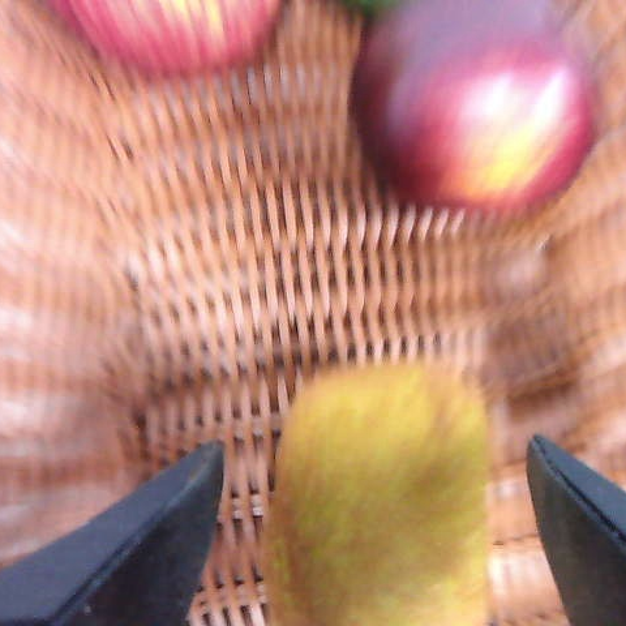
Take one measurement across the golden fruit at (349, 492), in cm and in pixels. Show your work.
Real size ≈ 4.9 cm
Edge pixels: (273, 492), (488, 492)
Apparent size = 488 - 273 = 215 px
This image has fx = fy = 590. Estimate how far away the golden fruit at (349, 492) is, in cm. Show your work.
Distance from the camera = focal length * real size / apparent size = 590 * 4.9 / 215 = 13.4 cm
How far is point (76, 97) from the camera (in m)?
0.174
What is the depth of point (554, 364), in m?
0.186
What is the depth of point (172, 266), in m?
0.182
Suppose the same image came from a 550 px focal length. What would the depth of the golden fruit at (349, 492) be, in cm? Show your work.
Distance from the camera = focal length * real size / apparent size = 550 * 4.9 / 215 = 12.5 cm
